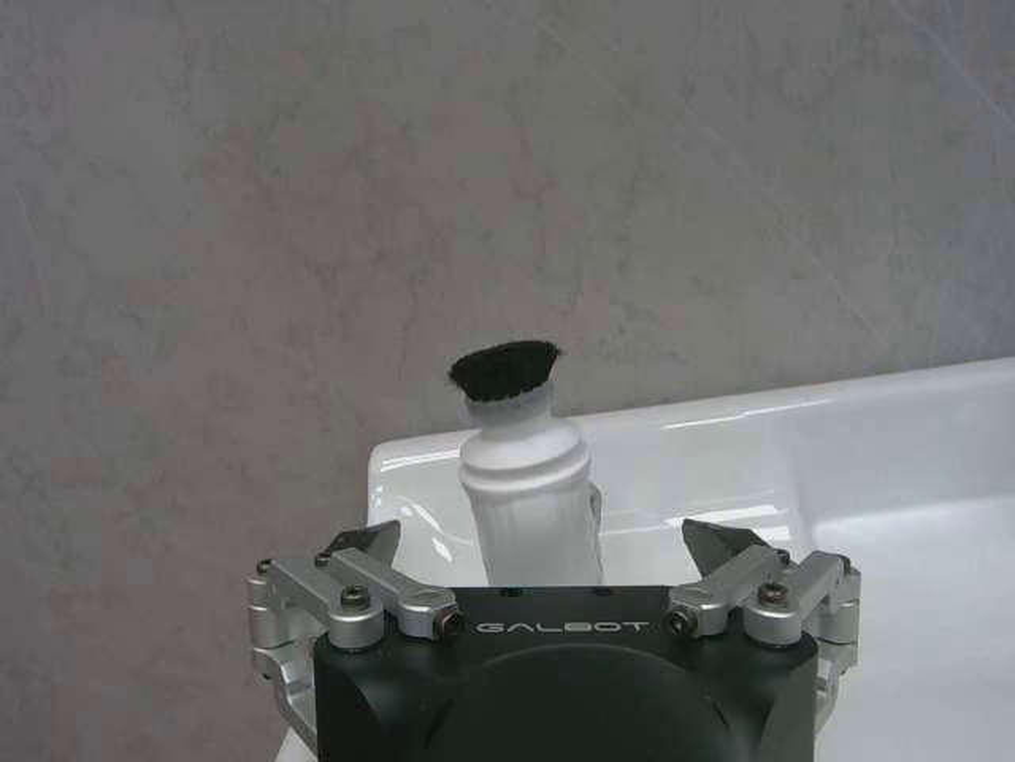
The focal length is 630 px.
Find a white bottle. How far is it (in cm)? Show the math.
Location: (527, 483)
Opposite edges: (463, 487), (589, 453)
Size in pixels = sqrt((589 - 463)^2 + (487 - 453)^2) = 131 px
Real size ≈ 3.7 cm
Distance from the camera = focal length * real size / size in pixels = 630 * 3.7 / 131 = 17.8 cm
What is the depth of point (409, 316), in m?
0.33
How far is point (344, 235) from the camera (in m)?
0.31
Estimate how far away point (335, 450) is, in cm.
35.1
